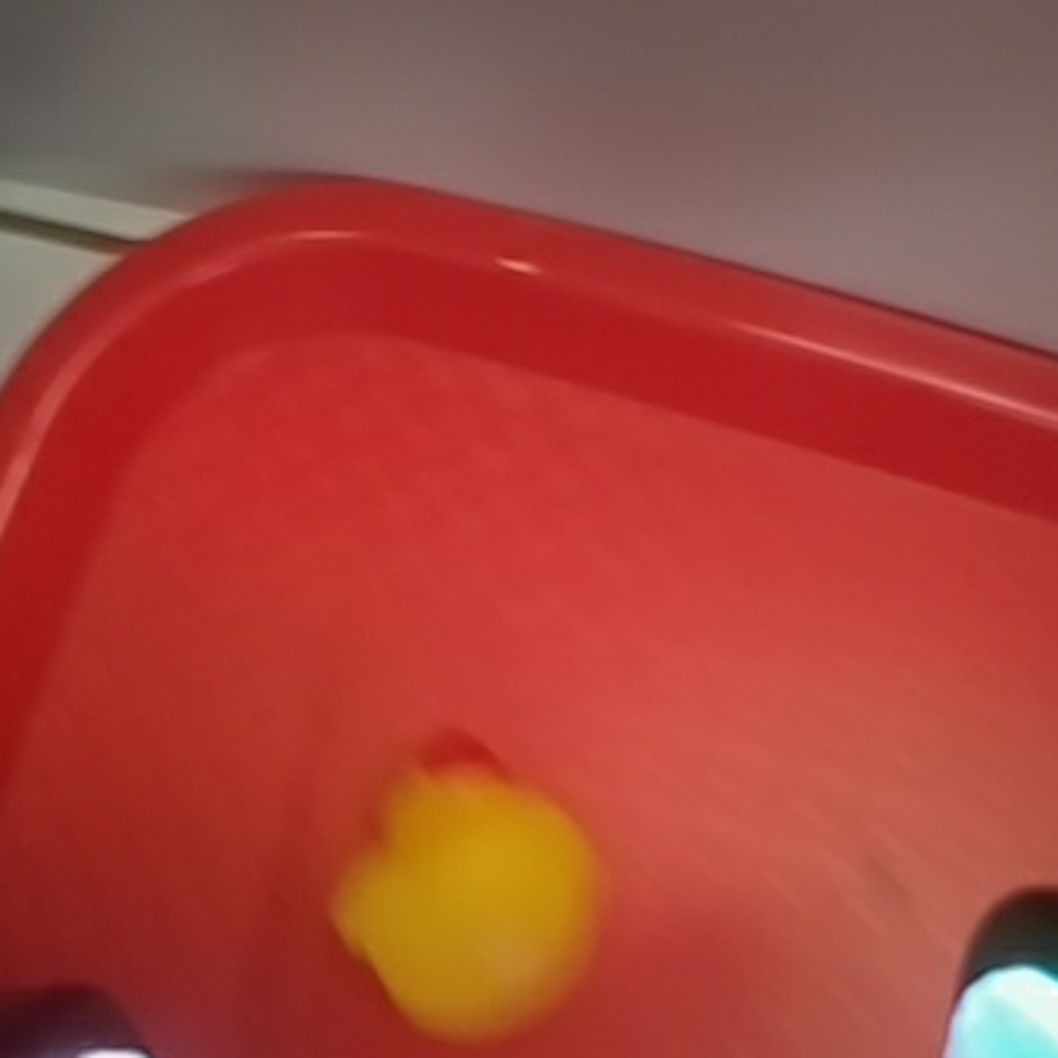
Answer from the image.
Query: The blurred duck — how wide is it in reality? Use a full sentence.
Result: Side to side, the width of the blurred duck is about 3.3 cm.
